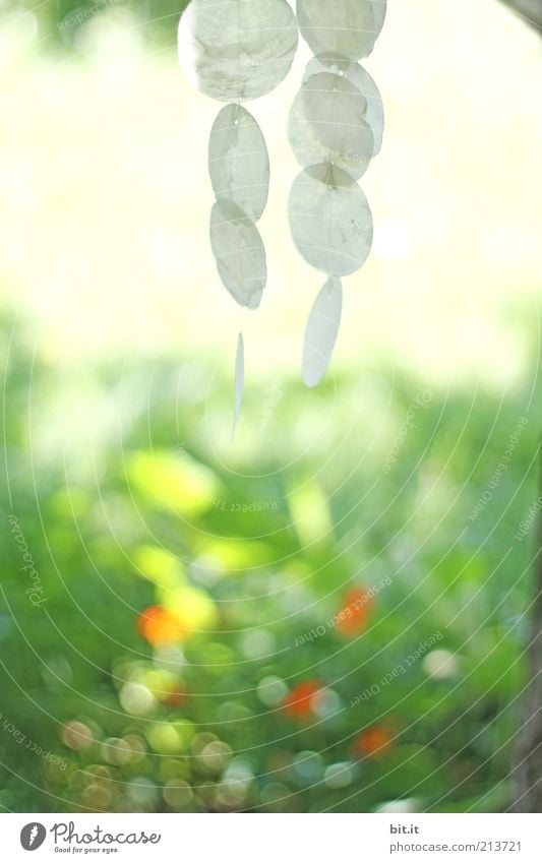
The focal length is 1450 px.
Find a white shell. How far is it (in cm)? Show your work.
Location: (239, 161)
Endpoints: (228, 105), (254, 221)
Size in pixels = sqrt((254 - 228)^2 + (221 - 105)^2) = 119 px
True size ≈ 4.9 cm
Depth = focal length * true size / size in pixels = 1450 * 4.9 / 119 = 59.7 cm
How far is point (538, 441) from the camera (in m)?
0.763
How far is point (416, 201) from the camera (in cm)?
77.7
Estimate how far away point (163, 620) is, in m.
0.730
